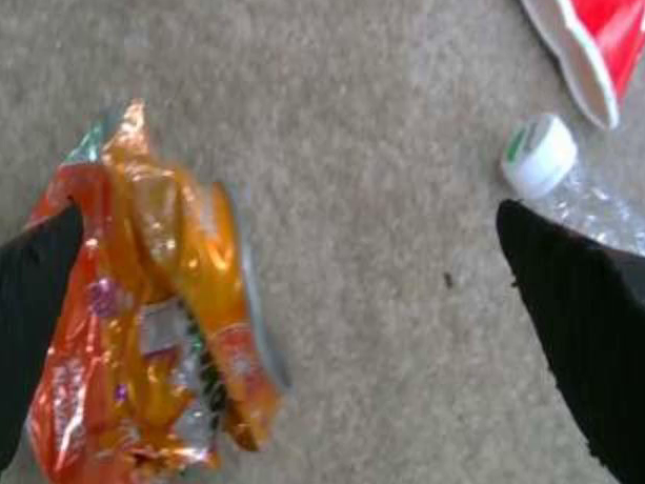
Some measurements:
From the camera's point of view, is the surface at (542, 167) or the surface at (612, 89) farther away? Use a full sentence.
For the surface at (612, 89) versus the surface at (542, 167), the deeper object is the surface at (612, 89).
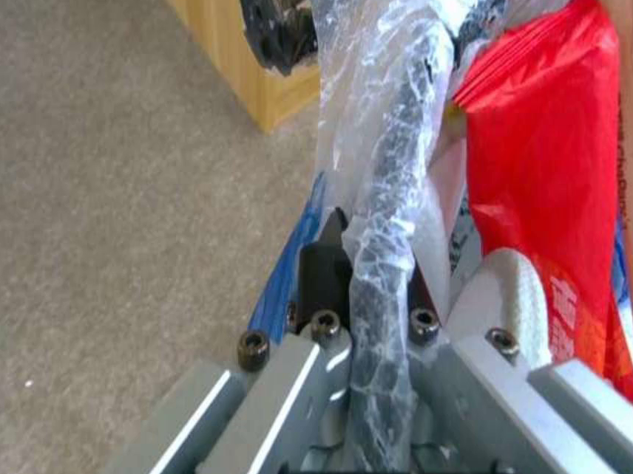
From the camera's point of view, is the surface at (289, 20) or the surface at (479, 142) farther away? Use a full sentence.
For the surface at (479, 142) versus the surface at (289, 20), the deeper object is the surface at (289, 20).
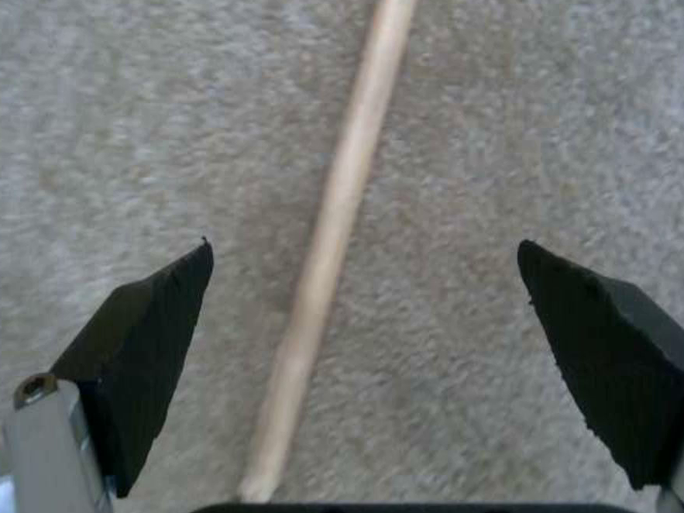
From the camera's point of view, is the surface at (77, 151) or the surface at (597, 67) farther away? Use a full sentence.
For the surface at (597, 67) versus the surface at (77, 151), the deeper object is the surface at (77, 151).
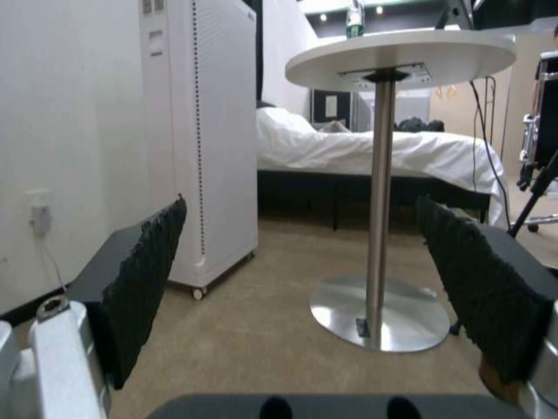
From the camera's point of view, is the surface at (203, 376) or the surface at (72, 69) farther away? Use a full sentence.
For the surface at (72, 69) versus the surface at (203, 376), the deeper object is the surface at (72, 69).
